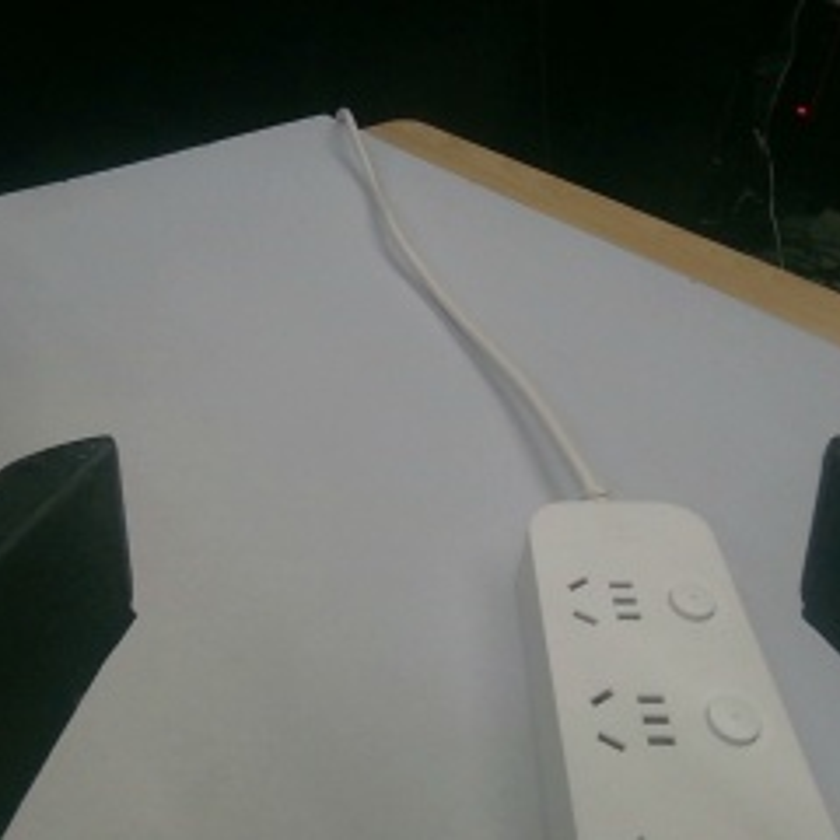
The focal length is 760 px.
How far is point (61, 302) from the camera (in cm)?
44.2
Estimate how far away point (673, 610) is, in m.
0.244
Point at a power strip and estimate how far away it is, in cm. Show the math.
Location: (670, 750)
Edge pixels: (534, 689), (764, 663)
Apparent size = √((764 − 534)² + (689 − 663)²) = 231 px
True size ≈ 6.9 cm
Distance from the camera = focal length × true size ÷ apparent size = 760 × 6.9 ÷ 231 = 22.7 cm
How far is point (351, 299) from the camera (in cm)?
45.3
